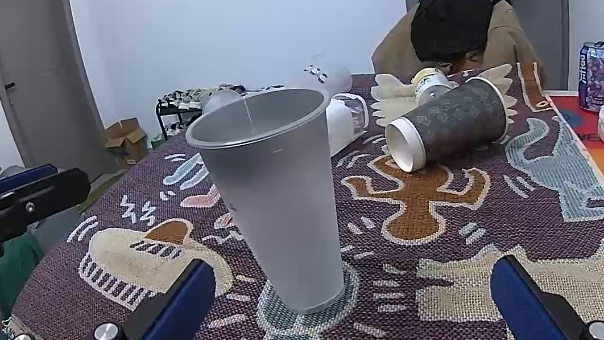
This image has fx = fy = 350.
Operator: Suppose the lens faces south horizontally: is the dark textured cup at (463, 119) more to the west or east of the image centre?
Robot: West
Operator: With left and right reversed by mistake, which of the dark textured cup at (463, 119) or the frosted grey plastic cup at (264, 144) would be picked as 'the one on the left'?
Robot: The dark textured cup
